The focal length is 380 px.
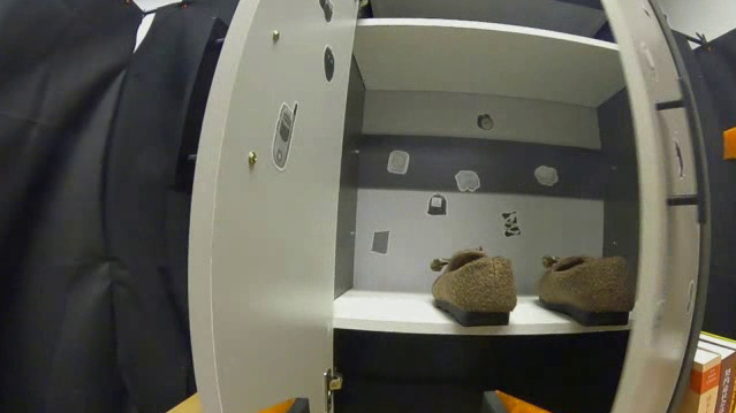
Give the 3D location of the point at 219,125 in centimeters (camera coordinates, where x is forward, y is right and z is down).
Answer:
(20.4, -8.9, -5.6)

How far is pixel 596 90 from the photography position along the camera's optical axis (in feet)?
1.958

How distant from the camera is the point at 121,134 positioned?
3.096 ft

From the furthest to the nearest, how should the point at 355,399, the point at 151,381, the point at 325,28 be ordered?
the point at 151,381
the point at 355,399
the point at 325,28

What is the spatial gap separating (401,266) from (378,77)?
0.433 meters

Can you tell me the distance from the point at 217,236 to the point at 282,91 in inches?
6.04

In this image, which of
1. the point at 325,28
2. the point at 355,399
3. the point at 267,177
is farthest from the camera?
the point at 355,399

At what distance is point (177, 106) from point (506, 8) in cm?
102.8

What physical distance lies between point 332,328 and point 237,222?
30.3cm

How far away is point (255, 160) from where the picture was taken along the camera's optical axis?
0.811 feet

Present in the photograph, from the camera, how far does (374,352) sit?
676 mm

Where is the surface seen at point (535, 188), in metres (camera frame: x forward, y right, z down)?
(0.702, 0.341, -0.048)

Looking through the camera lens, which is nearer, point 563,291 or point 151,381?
point 563,291

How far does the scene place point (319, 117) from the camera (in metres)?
0.394

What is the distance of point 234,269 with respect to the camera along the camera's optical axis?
0.735 ft

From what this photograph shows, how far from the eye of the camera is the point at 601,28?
0.603 m

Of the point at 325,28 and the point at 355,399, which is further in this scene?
the point at 355,399

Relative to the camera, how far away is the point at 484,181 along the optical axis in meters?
0.717

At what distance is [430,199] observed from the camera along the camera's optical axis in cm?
72.8

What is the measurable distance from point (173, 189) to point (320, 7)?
891 mm

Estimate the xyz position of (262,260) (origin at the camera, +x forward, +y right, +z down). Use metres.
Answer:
(0.267, -0.080, 0.045)

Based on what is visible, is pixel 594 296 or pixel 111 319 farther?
pixel 111 319

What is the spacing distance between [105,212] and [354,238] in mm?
751
